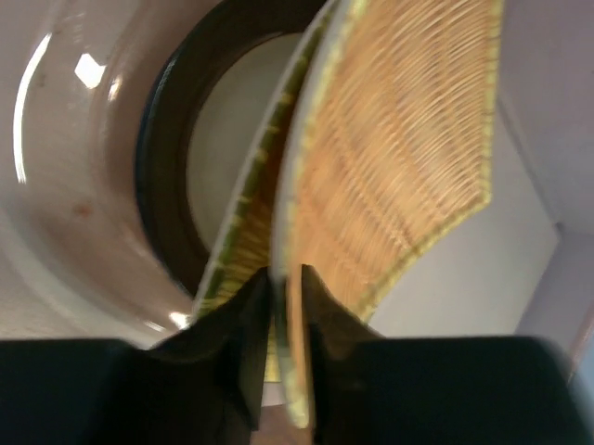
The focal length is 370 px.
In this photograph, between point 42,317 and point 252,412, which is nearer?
point 252,412

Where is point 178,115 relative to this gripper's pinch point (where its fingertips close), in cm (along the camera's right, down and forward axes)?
(-5.9, -7.8, 4.8)

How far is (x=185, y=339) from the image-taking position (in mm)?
76

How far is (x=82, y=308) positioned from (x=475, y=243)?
1.468 feet

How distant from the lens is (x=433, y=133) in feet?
0.746

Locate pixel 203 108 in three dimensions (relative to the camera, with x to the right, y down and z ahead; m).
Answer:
(-0.054, -0.066, 0.207)

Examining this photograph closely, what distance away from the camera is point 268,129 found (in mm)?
135

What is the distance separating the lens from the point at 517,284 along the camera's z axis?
23.76 inches

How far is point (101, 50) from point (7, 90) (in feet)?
0.153

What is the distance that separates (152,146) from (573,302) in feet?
2.266

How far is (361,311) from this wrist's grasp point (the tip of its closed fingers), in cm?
9.3

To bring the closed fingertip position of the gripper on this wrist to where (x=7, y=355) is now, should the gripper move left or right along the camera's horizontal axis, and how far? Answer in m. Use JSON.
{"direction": "left", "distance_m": 0.021}

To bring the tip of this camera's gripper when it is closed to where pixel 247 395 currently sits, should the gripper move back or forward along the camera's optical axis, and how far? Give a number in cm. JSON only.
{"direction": "back", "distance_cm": 6.9}

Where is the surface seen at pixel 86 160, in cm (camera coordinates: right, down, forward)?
(-11.3, -3.5, 19.5)

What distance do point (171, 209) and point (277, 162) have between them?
0.317 feet

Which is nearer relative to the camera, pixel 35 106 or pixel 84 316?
pixel 35 106

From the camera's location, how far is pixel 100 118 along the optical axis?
0.192 metres

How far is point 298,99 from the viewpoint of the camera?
0.132 metres

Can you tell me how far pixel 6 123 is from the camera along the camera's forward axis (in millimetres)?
172

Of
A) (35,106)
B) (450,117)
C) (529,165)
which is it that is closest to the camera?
(35,106)

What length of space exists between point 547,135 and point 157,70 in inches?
18.26

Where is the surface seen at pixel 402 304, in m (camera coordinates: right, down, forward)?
(0.116, 0.088, 0.409)

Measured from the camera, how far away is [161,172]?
0.198 m

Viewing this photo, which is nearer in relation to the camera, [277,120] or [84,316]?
[277,120]

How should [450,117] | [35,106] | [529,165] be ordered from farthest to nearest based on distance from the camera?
1. [529,165]
2. [450,117]
3. [35,106]

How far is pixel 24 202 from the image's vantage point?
0.184 m

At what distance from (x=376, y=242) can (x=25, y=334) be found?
205 mm
